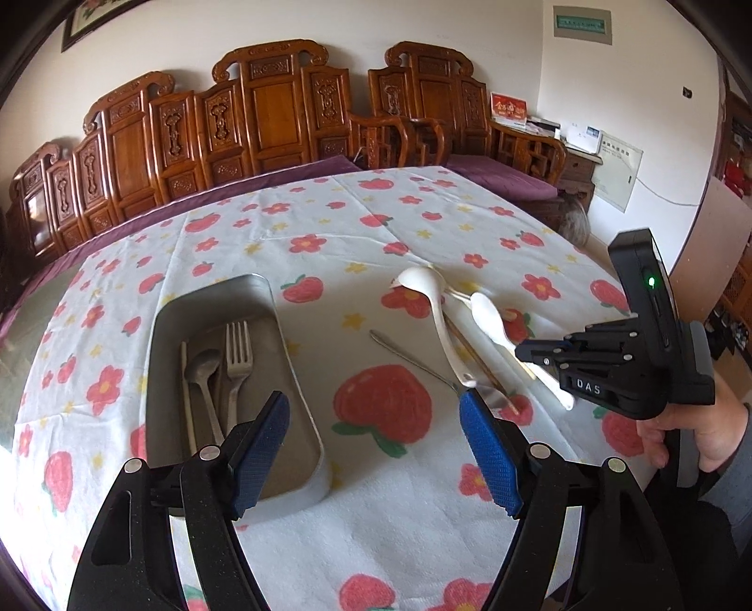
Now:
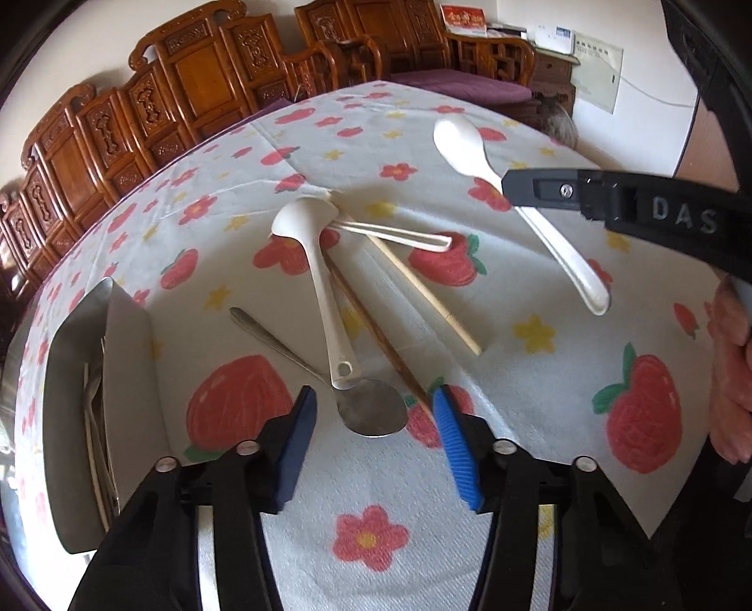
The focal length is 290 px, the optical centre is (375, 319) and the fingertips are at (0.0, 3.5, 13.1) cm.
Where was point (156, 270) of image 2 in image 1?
[273, 283]
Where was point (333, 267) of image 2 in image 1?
[447, 318]
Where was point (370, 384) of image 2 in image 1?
[485, 387]
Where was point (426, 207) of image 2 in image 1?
[498, 291]
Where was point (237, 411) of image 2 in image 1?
[385, 399]
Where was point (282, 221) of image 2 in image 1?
[410, 278]
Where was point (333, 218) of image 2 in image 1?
[445, 286]
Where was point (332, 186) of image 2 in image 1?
[432, 261]
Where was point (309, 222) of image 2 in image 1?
[434, 285]
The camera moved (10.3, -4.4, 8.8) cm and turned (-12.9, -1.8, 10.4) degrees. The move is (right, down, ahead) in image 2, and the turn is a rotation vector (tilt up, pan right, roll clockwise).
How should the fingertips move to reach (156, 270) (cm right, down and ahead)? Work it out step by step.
In image 1: (273, 283)
Lens distortion: too large to triangulate
Estimated depth ≈ 23.6 cm
Right of the camera ≈ -22.9 cm
Down from the camera ≈ -5.2 cm
From the fingertips = (right, down, depth) - fingertips = (-22.9, -5.2, 23.6) - (0.0, 3.5, 13.1) = (-22.9, -8.7, 10.5) cm
Is that point where the fingertips would close? no
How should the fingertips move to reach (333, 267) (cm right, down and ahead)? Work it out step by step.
In image 1: (447, 318)
Lens distortion: small
Without the rotation = (447, 318) rotated by (12.9, 1.8, -10.4) degrees = (452, 237)
Parallax in x = 452 - 333 = 119 px
Pixels from centre = 452 - 375 = 77 px
Depth = (focal length × move right - pixels from centre × move ahead) / parallax = (290 × 10.3 - 77 × 8.8) / 119 = (2987 - 677.6) / 119 = 2309.4 / 119 = 19.4 cm
Right of the camera = (x - centre x) × depth / focal length = (333 - 375) × 19.4 / 290 = -2.8 cm
Down from the camera = (y - centre y) × depth / focal length = (267 - 319) × 19.4 / 290 = -3.5 cm
From the fingertips = (right, down, depth) - fingertips = (-2.8, -3.5, 19.4) - (0.0, 3.5, 13.1) = (-2.8, -7.0, 6.3) cm
Is that point where the fingertips would close? no
